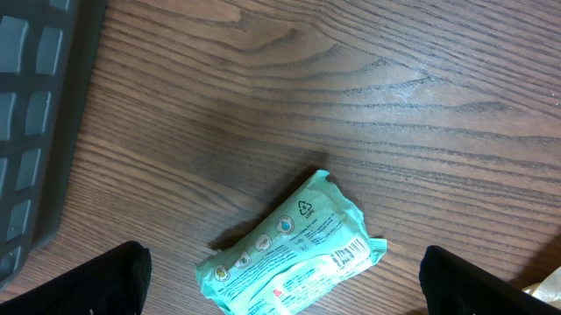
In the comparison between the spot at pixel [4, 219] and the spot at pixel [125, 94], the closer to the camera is the spot at pixel [4, 219].
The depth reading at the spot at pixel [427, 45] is 7.2 inches.
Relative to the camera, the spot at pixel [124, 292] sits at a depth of 3.3 inches.
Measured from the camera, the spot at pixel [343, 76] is 7.6 inches away.
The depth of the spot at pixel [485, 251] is 8.2 inches.
